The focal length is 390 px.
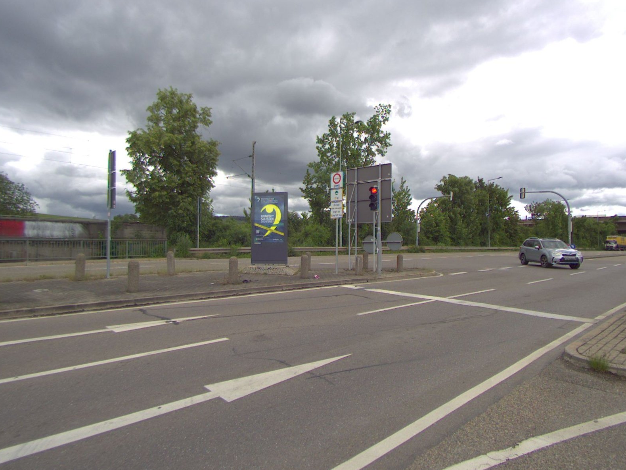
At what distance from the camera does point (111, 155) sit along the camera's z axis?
38.0ft

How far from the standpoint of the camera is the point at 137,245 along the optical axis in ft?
72.0

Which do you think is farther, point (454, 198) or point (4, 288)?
point (454, 198)

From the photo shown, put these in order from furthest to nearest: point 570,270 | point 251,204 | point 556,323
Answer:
point 570,270
point 251,204
point 556,323

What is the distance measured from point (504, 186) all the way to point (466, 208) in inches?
593

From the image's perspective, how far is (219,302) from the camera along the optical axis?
844 cm

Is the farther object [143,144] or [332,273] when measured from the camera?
[143,144]

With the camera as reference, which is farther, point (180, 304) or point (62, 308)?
point (180, 304)

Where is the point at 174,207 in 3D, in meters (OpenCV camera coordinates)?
(-8.72, -1.69, 24.36)

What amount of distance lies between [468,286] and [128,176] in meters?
20.1

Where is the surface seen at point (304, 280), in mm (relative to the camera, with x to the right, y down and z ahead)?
(-248, 1288, 11577)

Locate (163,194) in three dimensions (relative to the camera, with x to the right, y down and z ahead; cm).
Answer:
(-969, -251, 2510)

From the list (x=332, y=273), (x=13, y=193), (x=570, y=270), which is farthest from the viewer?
(x=13, y=193)

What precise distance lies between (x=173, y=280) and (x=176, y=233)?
48.0 ft

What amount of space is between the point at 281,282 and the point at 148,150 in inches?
687

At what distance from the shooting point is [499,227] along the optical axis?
68.7 metres

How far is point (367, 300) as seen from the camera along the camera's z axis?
29.9ft

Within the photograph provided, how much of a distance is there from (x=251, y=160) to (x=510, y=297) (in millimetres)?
29342

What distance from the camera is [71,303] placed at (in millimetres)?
7393

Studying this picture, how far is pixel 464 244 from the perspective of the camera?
182ft

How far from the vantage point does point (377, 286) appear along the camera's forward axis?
11.7 metres

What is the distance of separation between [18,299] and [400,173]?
144 feet

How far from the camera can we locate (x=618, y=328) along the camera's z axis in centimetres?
620
